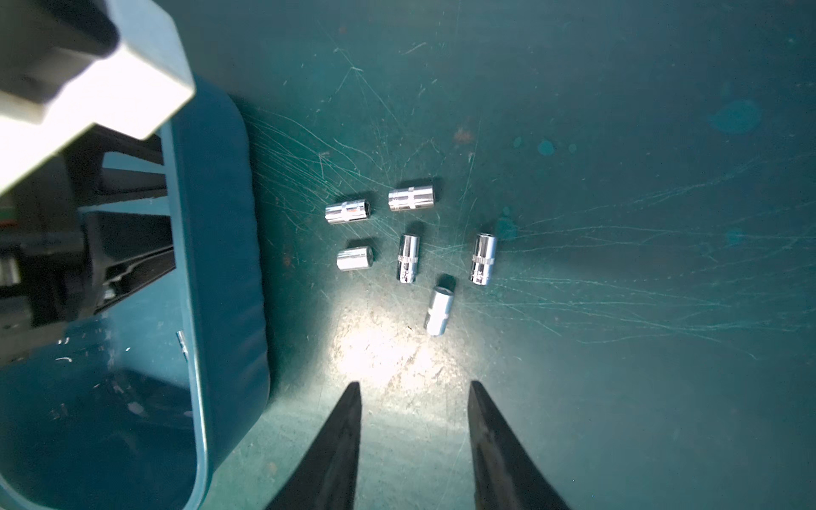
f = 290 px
(1) What two moves in the plane perpendicular to the gripper's axis would put the TCP in line with the storage box at pixel column 220, row 265?
Solution: Shift 9.8 cm to the left and 1.3 cm up.
(2) Please report the distance between the lens and the storage box at pixel column 220, row 265.
Solution: It's roughly 14.9 cm from the lens.
